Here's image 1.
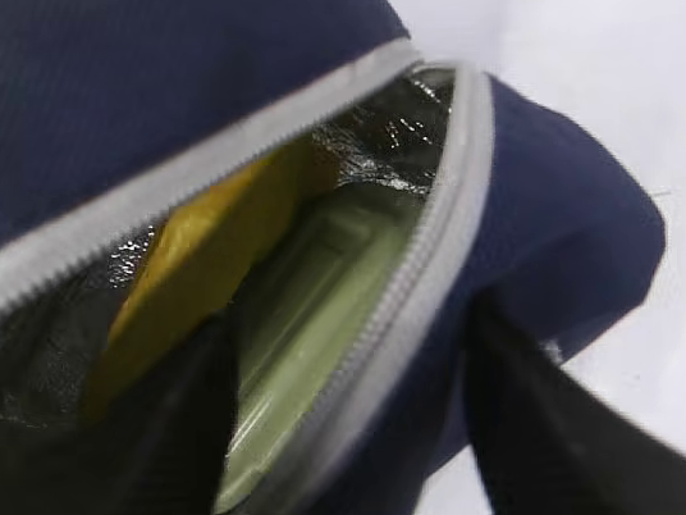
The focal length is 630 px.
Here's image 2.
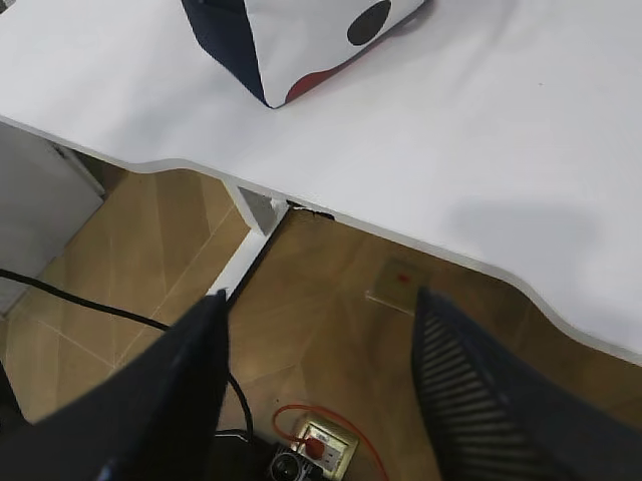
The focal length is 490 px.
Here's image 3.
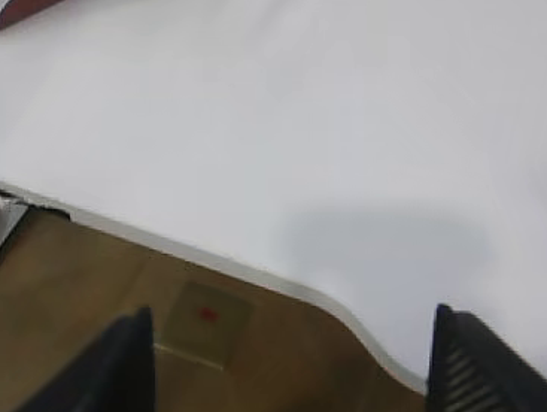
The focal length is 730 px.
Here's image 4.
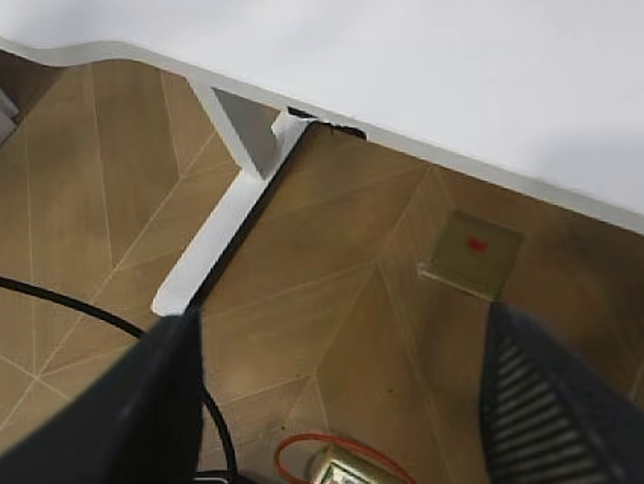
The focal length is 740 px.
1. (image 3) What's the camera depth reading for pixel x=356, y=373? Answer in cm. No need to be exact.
115
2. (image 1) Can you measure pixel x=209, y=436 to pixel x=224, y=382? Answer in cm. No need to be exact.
1
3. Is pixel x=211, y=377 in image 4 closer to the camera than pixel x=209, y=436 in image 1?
no
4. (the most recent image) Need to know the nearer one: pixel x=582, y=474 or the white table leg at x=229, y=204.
pixel x=582, y=474
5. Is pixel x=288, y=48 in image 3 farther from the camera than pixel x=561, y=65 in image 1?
yes
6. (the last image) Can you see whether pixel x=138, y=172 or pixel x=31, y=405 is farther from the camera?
pixel x=138, y=172
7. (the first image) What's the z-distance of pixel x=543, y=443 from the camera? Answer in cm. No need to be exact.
8
